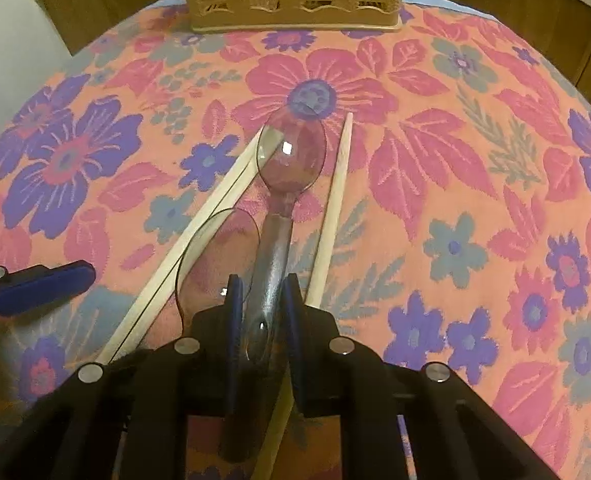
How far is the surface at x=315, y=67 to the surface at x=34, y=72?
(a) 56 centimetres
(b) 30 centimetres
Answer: a
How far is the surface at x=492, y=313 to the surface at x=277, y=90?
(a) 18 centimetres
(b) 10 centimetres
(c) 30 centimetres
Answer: a
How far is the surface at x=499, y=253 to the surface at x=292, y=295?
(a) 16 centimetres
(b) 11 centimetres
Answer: b
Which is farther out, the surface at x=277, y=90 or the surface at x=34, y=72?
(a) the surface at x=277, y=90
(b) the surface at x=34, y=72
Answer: b
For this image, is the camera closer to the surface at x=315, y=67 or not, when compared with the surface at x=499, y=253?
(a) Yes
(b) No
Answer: b
